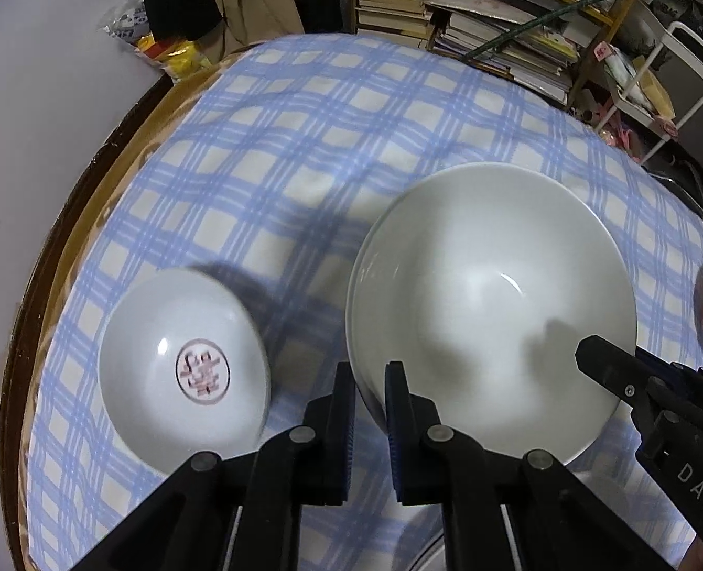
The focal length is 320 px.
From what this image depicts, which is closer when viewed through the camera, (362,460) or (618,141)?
(362,460)

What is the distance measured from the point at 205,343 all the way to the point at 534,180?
0.210 metres

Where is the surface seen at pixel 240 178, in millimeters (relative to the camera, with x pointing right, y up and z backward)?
(-85, 82, -229)

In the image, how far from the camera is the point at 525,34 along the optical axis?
56.3 centimetres

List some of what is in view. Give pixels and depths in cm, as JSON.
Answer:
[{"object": "big white bowl", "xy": [490, 308], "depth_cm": 16.9}, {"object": "marked bowl", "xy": [183, 369], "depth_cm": 18.6}]

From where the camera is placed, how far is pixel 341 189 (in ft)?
0.734

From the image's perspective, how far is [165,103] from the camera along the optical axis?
33.0 centimetres

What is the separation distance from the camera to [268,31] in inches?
27.04

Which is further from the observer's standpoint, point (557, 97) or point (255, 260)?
point (557, 97)

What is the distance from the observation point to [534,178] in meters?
0.133

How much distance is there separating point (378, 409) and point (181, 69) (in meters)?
1.020

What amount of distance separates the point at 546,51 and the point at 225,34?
0.877 meters

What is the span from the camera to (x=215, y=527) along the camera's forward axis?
0.175 feet

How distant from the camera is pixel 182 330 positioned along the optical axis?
0.186 m

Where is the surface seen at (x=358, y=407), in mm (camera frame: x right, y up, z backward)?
(3, -73, -184)

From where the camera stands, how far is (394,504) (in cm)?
16.9

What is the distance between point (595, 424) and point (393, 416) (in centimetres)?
10.4

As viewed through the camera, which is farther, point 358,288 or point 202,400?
point 202,400
